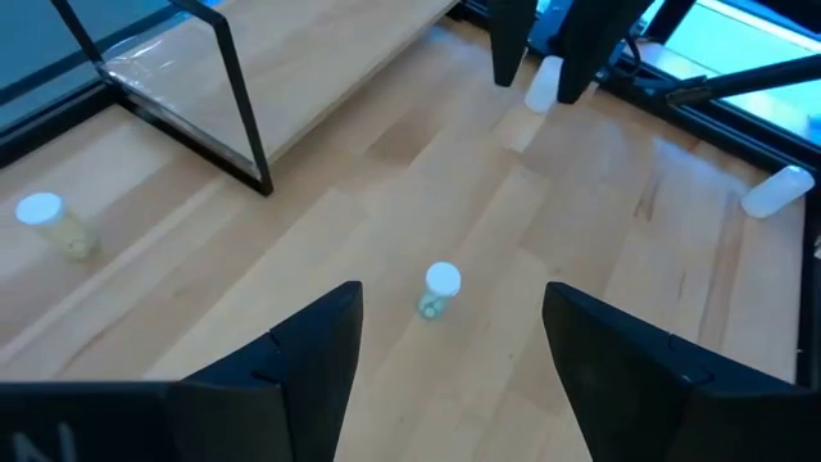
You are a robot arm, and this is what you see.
What side-to-side motion aligns the claw with the white cap at [41, 211]? -> 27.6 centimetres to the left
Along the direction of approach, how far does the white cap at [41, 211] lie ahead of the tips? -> approx. 18.2 centimetres
How far would the fingers have to move in a straight line to touch the small whitish bottle at [443, 277]? -> approx. 20.5 centimetres
